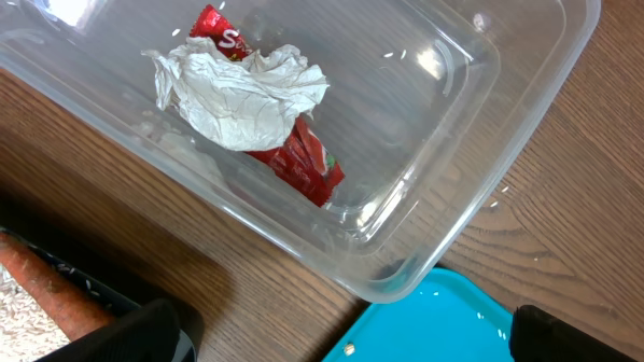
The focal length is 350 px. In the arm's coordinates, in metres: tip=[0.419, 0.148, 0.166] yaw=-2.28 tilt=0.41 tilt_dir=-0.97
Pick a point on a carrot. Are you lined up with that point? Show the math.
Carrot: at (78, 314)
Where the gripper would land: (327, 255)
Gap right in the image ≈ -0.159 m
Gap up in the image ≈ -0.054 m
Image right, in the arm's axes = (cos(yaw), sin(yaw)) = (cos(-2.28), sin(-2.28)) = (-0.651, -0.759)
Image up, in the arm's axes = (-sin(yaw), cos(yaw)) = (0.759, -0.651)
Move = gap right × image right + gap up × image up = -0.159 × (-0.651, -0.759) + (-0.054) × (0.759, -0.651) = (0.063, 0.156) m
Goal = tip + move = (0.419, 0.148) + (0.063, 0.156) = (0.482, 0.304) m
Distance to move = √(0.063² + 0.156²) = 0.168 m
Lined up (within 0.02 m)? 0.168 ≥ 0.02, so no
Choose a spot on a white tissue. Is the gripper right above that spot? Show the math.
White tissue: at (245, 98)
Where the gripper would land: (327, 255)
Gap right in the image ≈ -0.045 m
Gap up in the image ≈ 0.081 m
Image right, in the arm's axes = (cos(yaw), sin(yaw)) = (cos(-2.28), sin(-2.28)) = (-0.651, -0.759)
Image up, in the arm's axes = (-sin(yaw), cos(yaw)) = (0.759, -0.651)
Move = gap right × image right + gap up × image up = -0.045 × (-0.651, -0.759) + 0.081 × (0.759, -0.651) = (0.091, -0.019) m
Goal = tip + move = (0.419, 0.148) + (0.091, -0.019) = (0.510, 0.129) m
Distance to move = √(0.091² + (-0.019)²) = 0.093 m
Lined up (within 0.02 m)? 0.093 ≥ 0.02, so no
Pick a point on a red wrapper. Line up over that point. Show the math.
Red wrapper: at (303, 163)
Where the gripper would land: (327, 255)
Gap right in the image ≈ -0.013 m
Gap up in the image ≈ 0.046 m
Image right, in the arm's axes = (cos(yaw), sin(yaw)) = (cos(-2.28), sin(-2.28)) = (-0.651, -0.759)
Image up, in the arm's axes = (-sin(yaw), cos(yaw)) = (0.759, -0.651)
Move = gap right × image right + gap up × image up = -0.013 × (-0.651, -0.759) + 0.046 × (0.759, -0.651) = (0.043, -0.020) m
Goal = tip + move = (0.419, 0.148) + (0.043, -0.020) = (0.462, 0.128) m
Distance to move = √(0.043² + (-0.020)²) = 0.047 m
Lined up before moving (within 0.02 m)? 0.047 ≥ 0.02, so no
